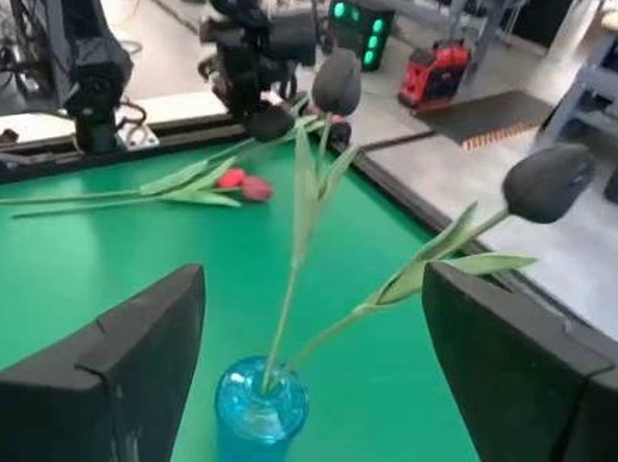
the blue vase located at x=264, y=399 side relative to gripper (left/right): left
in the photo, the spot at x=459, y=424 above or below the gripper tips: below
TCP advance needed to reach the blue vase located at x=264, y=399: 15.9 centimeters
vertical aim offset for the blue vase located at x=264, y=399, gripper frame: 18.8 centimeters down
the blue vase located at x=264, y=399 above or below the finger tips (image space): below
